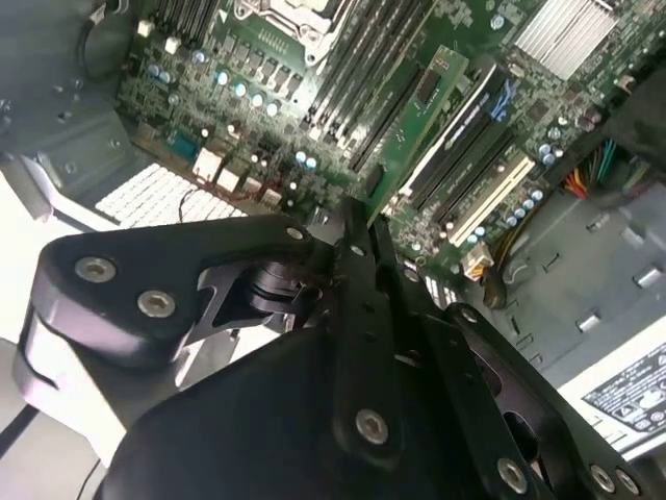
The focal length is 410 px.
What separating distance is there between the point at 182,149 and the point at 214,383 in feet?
0.967

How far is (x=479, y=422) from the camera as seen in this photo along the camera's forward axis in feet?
0.242

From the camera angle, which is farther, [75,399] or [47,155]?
[47,155]

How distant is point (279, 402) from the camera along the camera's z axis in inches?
2.68

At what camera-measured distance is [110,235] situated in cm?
7.9

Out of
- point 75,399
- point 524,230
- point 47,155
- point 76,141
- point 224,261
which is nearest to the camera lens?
point 75,399

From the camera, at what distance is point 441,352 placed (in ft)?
0.292

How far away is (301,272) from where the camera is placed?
112mm

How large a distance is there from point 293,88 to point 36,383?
262 millimetres

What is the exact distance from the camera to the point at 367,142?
31.1 centimetres

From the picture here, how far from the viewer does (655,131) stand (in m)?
0.223

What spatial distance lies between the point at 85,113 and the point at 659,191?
34.6 centimetres

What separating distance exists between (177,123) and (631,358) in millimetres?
338

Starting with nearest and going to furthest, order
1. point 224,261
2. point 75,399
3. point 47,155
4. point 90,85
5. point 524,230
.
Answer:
point 75,399 < point 224,261 < point 47,155 < point 90,85 < point 524,230

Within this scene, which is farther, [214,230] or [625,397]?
[625,397]

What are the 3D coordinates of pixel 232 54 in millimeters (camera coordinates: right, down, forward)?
(-71, -138, 293)

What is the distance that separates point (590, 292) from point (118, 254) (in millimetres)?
255

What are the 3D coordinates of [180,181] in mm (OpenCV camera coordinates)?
(-111, -49, 302)

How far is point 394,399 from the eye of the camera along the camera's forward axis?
0.070 m

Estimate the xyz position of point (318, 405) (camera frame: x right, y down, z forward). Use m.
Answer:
(-0.002, 0.027, 0.070)

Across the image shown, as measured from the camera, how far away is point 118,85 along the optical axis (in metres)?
0.311

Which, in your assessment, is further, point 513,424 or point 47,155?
point 47,155

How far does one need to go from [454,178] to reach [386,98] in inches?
3.21
